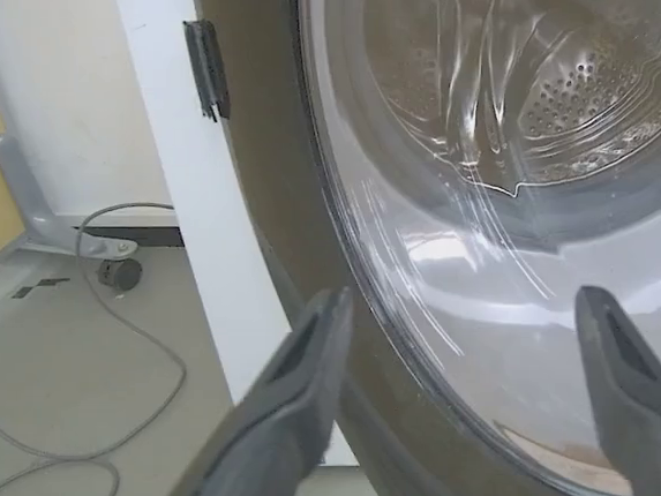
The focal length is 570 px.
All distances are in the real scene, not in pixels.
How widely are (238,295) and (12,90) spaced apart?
760mm

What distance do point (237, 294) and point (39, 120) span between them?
74.0 cm

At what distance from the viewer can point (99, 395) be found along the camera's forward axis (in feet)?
2.876

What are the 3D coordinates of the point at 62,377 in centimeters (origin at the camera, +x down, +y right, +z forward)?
(19.1, -38.1, 92.3)

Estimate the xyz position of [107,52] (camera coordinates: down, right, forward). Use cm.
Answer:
(-31.3, -34.8, 102.0)

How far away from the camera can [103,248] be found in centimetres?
113.3

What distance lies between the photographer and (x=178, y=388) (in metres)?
0.859

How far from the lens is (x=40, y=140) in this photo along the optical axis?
3.695 ft

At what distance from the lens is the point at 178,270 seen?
44.46 inches

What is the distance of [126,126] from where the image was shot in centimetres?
108.3

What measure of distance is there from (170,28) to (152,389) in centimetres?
58.1

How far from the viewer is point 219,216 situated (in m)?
0.496

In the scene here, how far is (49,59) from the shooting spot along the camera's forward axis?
3.421 ft

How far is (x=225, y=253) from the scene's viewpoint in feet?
1.695

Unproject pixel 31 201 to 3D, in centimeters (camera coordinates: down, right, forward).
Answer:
(-8.0, -51.2, 113.8)
